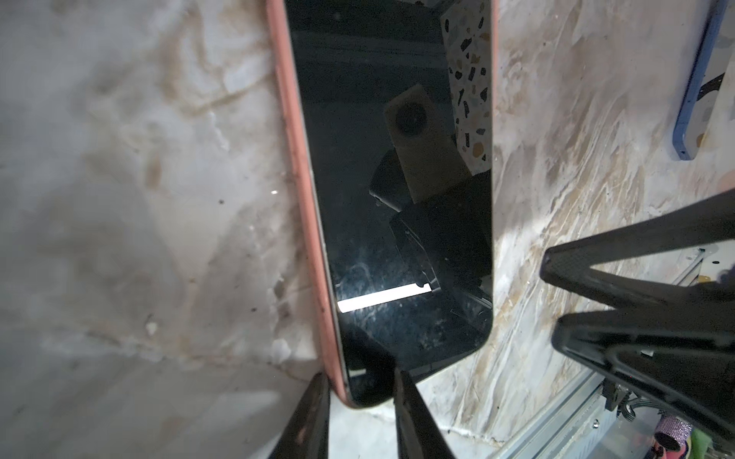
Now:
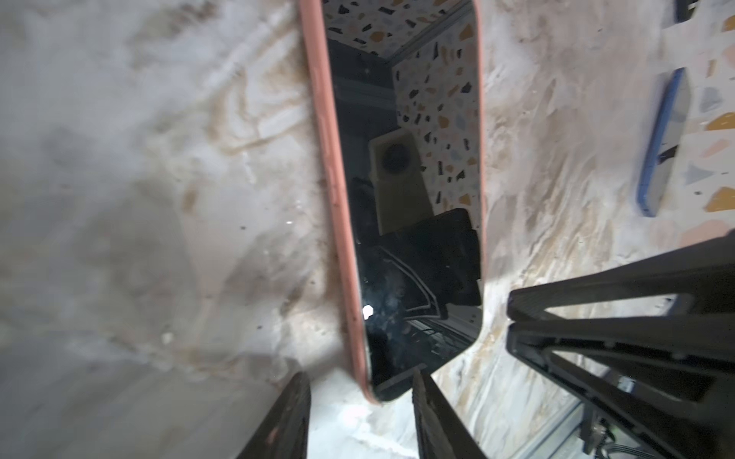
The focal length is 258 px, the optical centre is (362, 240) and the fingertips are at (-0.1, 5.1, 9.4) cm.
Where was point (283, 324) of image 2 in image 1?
[280, 304]
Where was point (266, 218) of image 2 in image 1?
[247, 189]
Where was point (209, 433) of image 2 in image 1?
[214, 421]
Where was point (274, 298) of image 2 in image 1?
[267, 277]
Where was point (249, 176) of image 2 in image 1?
[220, 141]
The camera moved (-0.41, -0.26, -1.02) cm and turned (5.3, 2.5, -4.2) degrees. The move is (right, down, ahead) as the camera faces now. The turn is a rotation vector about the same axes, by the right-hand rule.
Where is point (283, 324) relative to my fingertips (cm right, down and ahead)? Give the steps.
Same point in image 1: (280, 304)
Lens distortion: small
Corrected for the turn = (280, 304) rotated by (-5.3, -2.5, 4.2) degrees = (259, 324)
Shift in x = 259 - 283 = -24 px
Pixels from centre = 259 - 362 = -103 px
Depth = (focal length × move right - pixels from centre × move ahead) / shift = (258 × (-0.41) - (-103) × (-1.02)) / (-24) = (-105.78 - 105.06) / (-24) = -210.84 / (-24) = 8.8 cm
Right of the camera ≈ -2.7 cm
Down from the camera ≈ 2.7 cm
Offset = (right, down, depth) - fingertips = (-2.7, 2.7, 8.8) - (-0.1, 5.1, 9.4) = (-2.6, -2.4, -0.6) cm
Between the fingers? no
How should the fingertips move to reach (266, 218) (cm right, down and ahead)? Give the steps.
Same point in image 1: (247, 189)
Lens distortion: small
Corrected for the turn = (247, 189) rotated by (-5.3, -2.5, 4.2) degrees = (238, 204)
Shift in x = 238 - 266 = -28 px
Pixels from centre = 238 - 362 = -124 px
Depth = (focal length × move right - pixels from centre × move ahead) / shift = (258 × (-0.41) - (-124) × (-1.02)) / (-28) = (-105.78 - 126.48) / (-28) = -232.26 / (-28) = 8.3 cm
Right of the camera = (x - centre x) × depth / focal length = (266 - 362) × 8.3 / 258 = -3.1 cm
Down from the camera = (y - centre y) × depth / focal length = (218 - 240) × 8.3 / 258 = -0.7 cm
Offset = (right, down, depth) - fingertips = (-3.1, -0.7, 8.3) - (-0.1, 5.1, 9.4) = (-3.0, -5.8, -1.1) cm
Between the fingers? no
